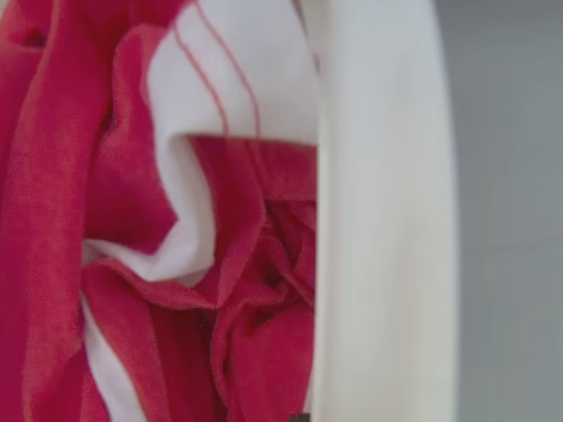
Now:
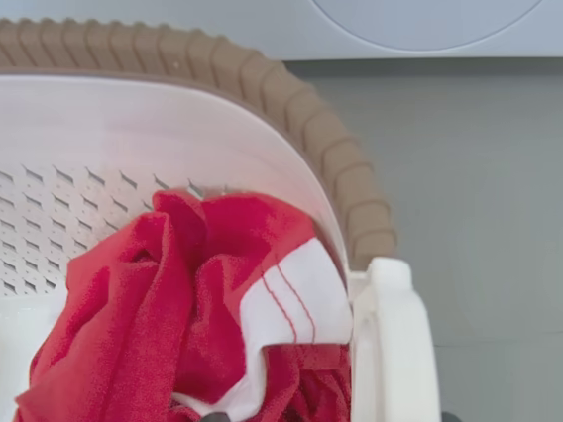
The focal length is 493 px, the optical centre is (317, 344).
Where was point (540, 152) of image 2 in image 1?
out of view
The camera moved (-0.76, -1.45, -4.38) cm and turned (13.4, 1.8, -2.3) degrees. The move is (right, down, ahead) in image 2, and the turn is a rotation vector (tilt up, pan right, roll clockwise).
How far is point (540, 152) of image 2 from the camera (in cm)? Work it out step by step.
Same point in image 1: out of view, so can't triangulate
Depth ≈ 24.0 cm
